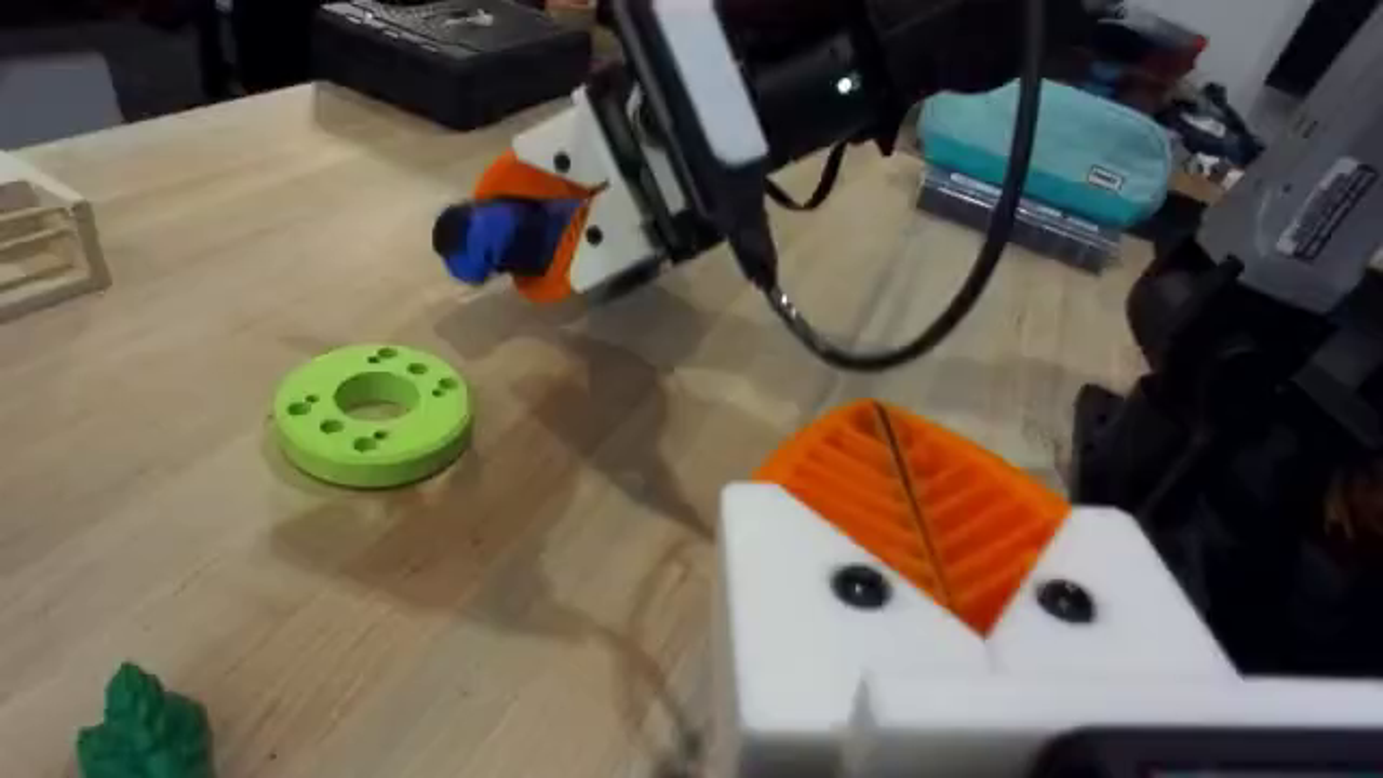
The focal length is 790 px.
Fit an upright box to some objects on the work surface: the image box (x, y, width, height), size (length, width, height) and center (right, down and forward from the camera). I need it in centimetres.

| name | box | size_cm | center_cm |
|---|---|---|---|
| green ring with holes | [272, 344, 199, 144] | [8.4, 8.3, 2.1] | [-15.2, 1.5, 37.8] |

